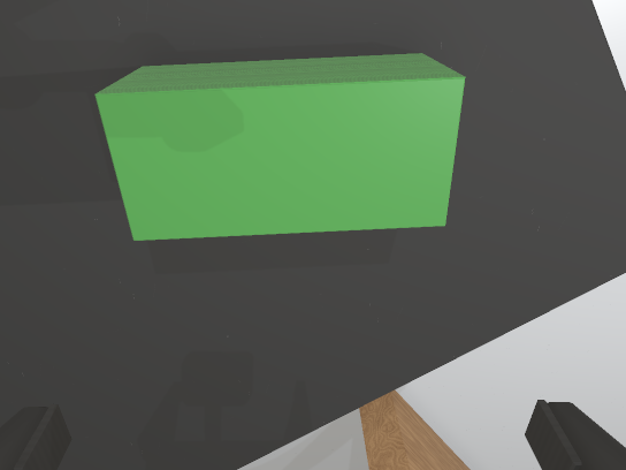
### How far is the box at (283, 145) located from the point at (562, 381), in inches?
Approximately 59 in.

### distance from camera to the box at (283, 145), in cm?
Approximately 26 cm.

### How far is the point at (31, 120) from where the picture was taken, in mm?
Approximately 336 mm.

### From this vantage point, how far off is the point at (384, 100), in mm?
Approximately 249 mm.

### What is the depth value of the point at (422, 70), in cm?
Approximately 27 cm.

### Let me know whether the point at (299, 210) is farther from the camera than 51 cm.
No.

